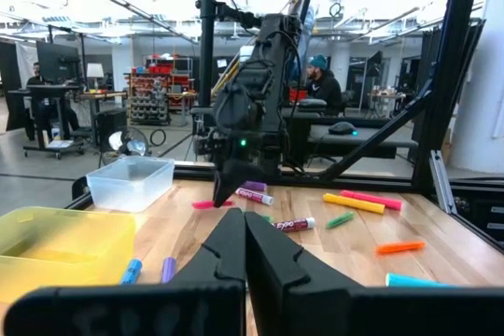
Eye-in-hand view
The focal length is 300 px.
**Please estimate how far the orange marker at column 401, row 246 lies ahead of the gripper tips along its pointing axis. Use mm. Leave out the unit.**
230

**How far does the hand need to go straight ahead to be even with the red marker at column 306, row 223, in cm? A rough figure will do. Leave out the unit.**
28

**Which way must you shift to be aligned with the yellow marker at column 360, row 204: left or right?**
right

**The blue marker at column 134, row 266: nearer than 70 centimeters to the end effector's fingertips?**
yes

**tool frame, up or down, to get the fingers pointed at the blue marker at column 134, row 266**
down

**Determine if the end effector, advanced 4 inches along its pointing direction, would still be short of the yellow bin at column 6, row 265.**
yes

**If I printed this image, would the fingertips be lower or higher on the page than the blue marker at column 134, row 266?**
higher

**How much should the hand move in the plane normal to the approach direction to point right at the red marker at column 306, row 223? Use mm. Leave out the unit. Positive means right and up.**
(112, -159)

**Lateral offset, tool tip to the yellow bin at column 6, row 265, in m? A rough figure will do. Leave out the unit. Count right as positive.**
-0.23

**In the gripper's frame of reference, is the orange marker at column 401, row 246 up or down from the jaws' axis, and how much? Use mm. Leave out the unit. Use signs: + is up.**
-166

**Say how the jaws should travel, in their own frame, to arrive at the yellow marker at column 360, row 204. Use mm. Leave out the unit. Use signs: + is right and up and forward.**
(215, -160, 338)

